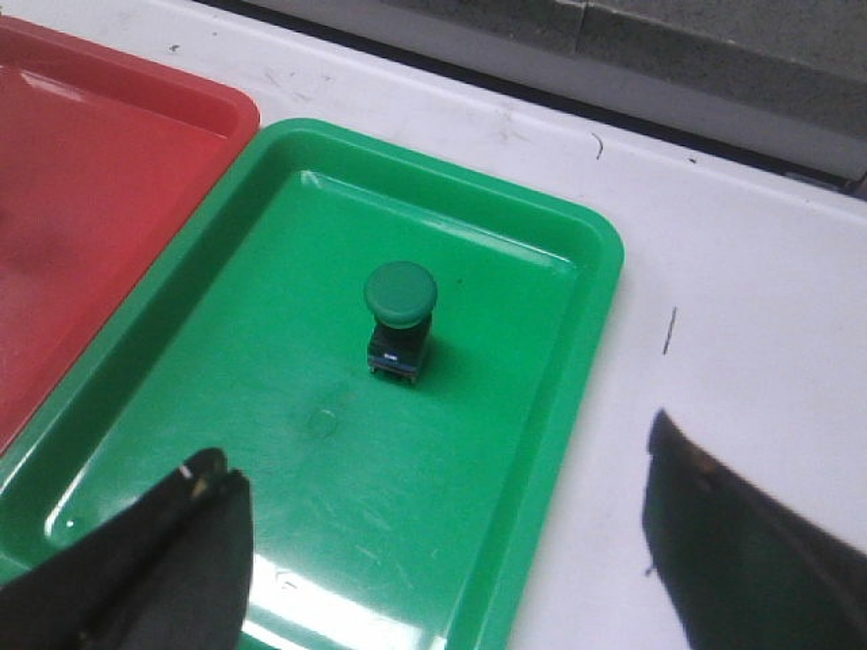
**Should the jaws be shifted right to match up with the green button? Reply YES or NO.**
NO

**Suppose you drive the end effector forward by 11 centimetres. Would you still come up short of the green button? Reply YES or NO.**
YES

